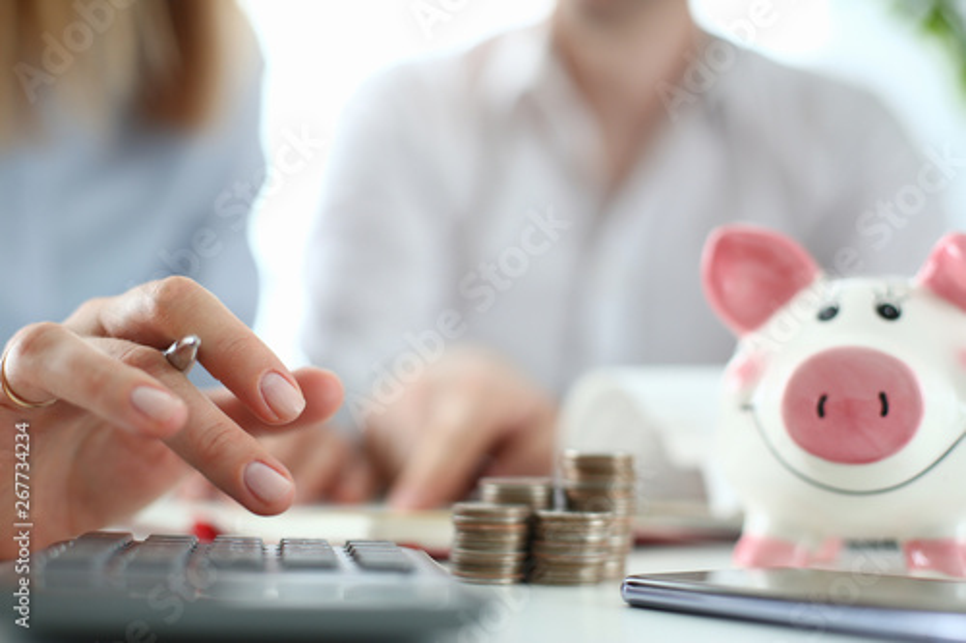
The pink piggy bank snout: how wide?
Answer: 1.5 inches
which is deeper the white dress shirt or the pink piggy bank snout
Answer: the white dress shirt
